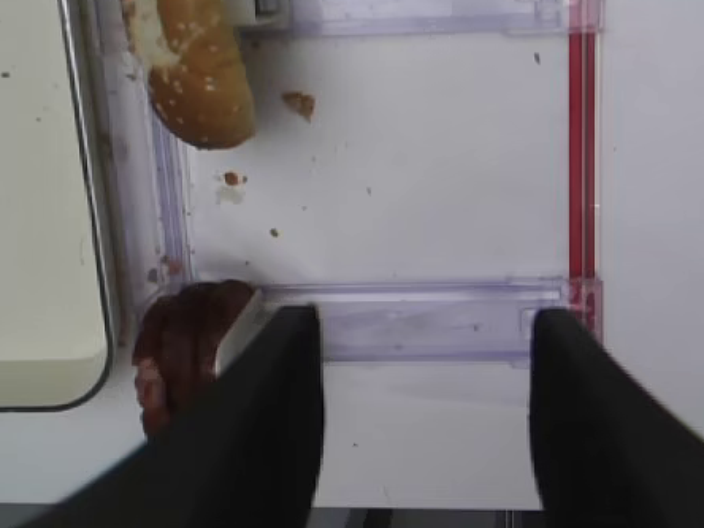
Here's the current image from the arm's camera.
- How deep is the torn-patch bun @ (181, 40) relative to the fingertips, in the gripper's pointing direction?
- approx. 12.0 centimeters
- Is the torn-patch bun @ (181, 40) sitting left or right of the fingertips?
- left
